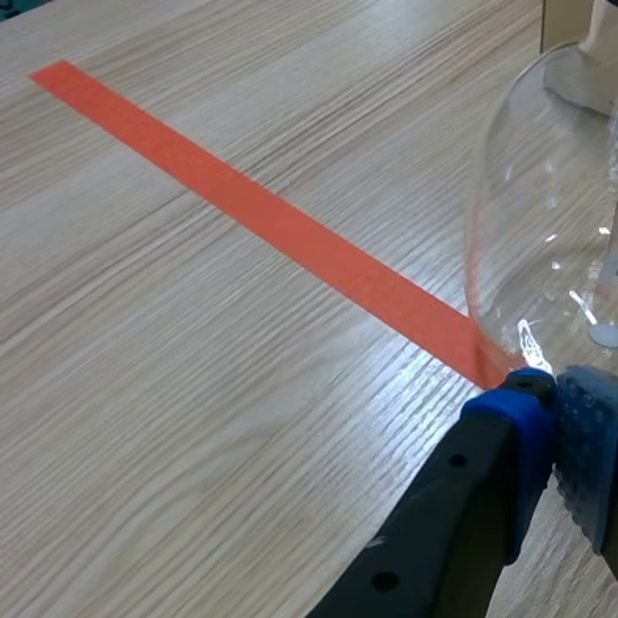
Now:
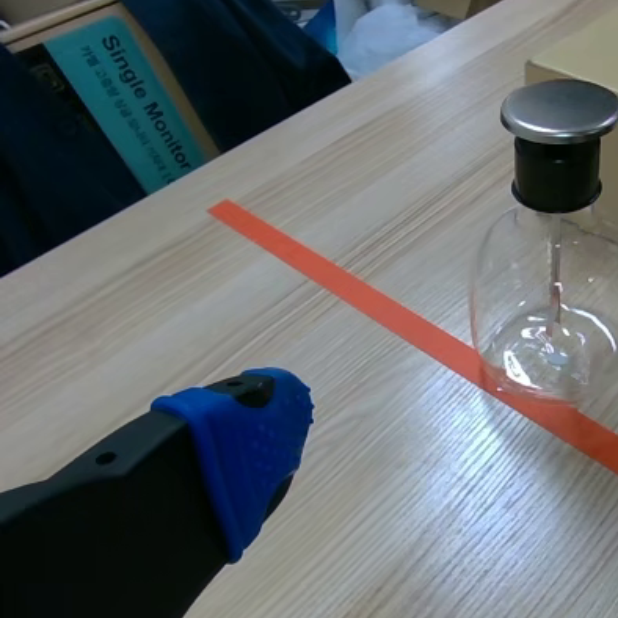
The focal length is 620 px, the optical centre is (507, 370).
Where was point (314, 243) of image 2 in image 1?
[201, 134]
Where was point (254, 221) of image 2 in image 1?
[106, 96]
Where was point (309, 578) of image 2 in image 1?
out of view
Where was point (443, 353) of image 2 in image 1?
[410, 321]
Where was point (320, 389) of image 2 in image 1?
[196, 380]
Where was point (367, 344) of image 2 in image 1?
[281, 301]
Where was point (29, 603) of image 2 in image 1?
on the gripper
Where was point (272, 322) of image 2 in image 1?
[118, 259]
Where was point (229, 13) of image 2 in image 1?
out of view
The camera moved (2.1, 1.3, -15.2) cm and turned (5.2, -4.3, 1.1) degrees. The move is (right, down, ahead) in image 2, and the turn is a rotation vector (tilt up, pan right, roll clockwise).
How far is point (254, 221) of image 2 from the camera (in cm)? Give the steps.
Same point in image 1: (106, 96)
Lens distortion: too large to triangulate
Estimated depth ≈ 46.7 cm
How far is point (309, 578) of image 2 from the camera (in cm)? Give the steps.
Same point in image 1: out of view, so can't triangulate
Estimated depth ≈ 29.3 cm
